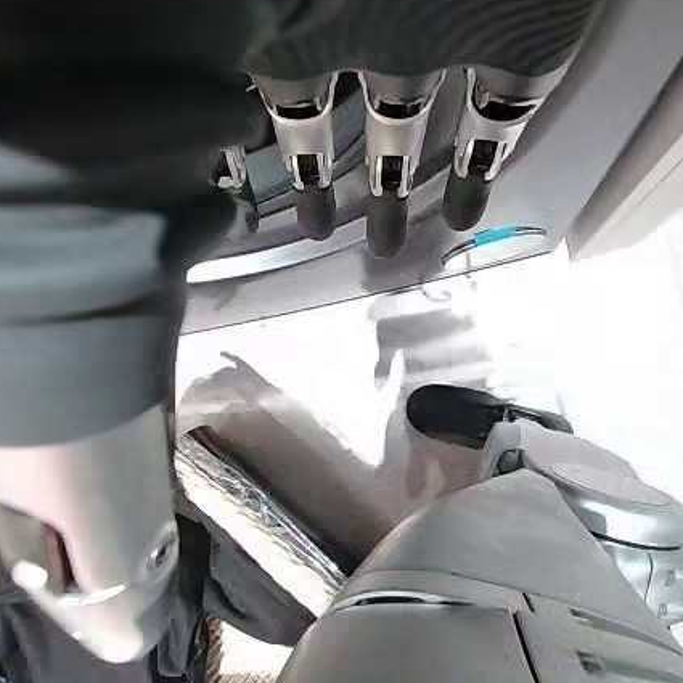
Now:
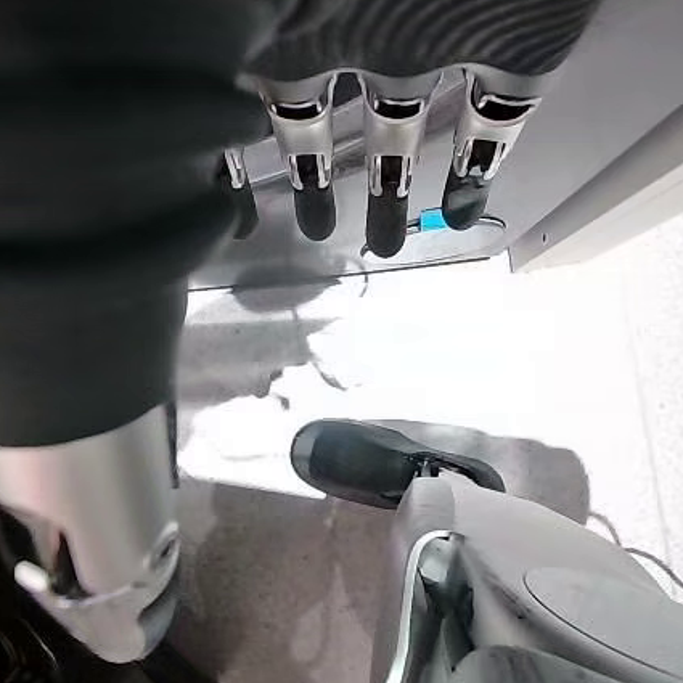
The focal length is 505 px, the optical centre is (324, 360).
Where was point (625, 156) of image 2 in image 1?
[603, 175]
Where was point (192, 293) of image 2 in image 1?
[312, 301]
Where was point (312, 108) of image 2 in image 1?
on the gripper
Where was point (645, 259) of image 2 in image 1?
out of view
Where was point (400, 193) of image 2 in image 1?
on the gripper
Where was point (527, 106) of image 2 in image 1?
on the gripper
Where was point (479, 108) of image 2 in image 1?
on the gripper
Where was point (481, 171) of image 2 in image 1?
on the gripper
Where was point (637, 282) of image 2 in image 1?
out of view
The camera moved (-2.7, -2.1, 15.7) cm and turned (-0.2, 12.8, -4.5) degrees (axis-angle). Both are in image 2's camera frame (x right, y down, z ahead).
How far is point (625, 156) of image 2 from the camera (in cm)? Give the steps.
Match in image 1: (603, 175)
Lens distortion: small
With the camera's turn undone = (603, 175) rotated by (0.2, -12.8, 4.5) degrees = (482, 206)
Parallax in x = 482 - 625 = -143 px
Pixels from centre = 482 - 324 = 158 px
Depth = (focal length * move right - pixels from centre * move ahead) / parallax = (505 * (-2.7) - 158 * 15.7) / (-143) = (-1363.5 - 2480.6) / (-143) = -3844.1 / (-143) = 26.9 cm
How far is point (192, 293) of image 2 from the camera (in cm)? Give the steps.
Match in image 1: (312, 301)
Lens distortion: small
With the camera's turn undone = (312, 301) rotated by (0.2, -12.8, 4.5) degrees = (202, 292)
Parallax in x = 202 - 192 = 10 px
Pixels from centre = 202 - 324 = -122 px
Depth = (focal length * move right - pixels from centre * move ahead) / parallax = (505 * (-2.7) - (-122) * 15.7) / 10 = (-1363.5 - (-1915.4)) / 10 = 551.9 / 10 = 55.2 cm
